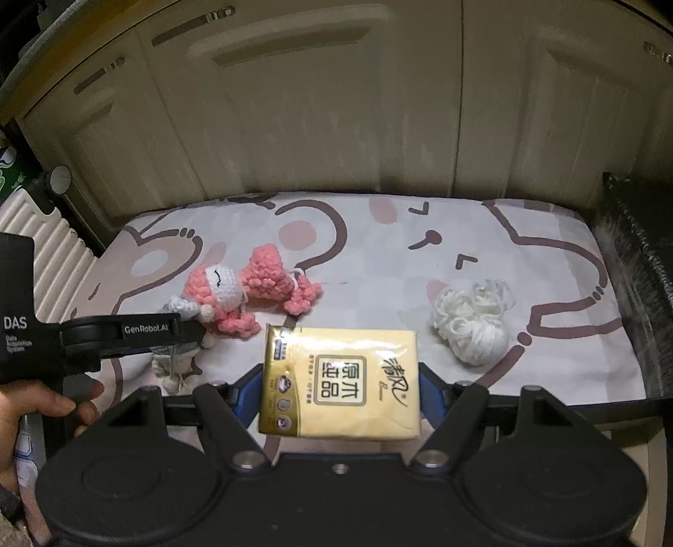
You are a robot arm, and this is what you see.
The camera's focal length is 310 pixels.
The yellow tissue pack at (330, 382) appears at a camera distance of 0.121m.
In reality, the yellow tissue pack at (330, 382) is 0.063m wide.
